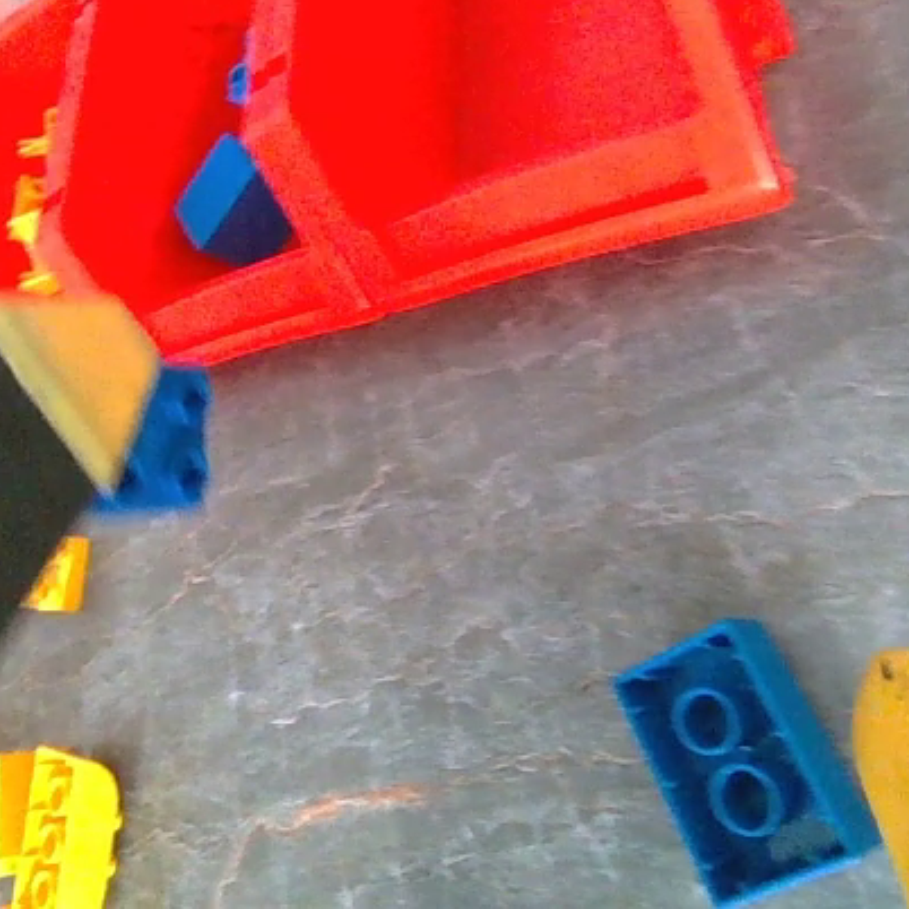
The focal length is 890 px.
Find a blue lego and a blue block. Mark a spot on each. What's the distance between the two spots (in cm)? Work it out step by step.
Blue lego: at (166, 473), depth ≈ 17.1 cm
Blue block: at (769, 808), depth ≈ 17.6 cm
Difference across the image ≈ 13.7 cm
Depth difference = 17.6 - 17.1 = 0.5 cm
Distance = sqrt(difference across the image^2 + depth difference^2) = sqrt(13.7^2 + 0.5^2) = 13.7 cm
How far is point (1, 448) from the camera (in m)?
0.13
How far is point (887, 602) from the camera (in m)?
0.19
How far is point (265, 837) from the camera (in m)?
0.28
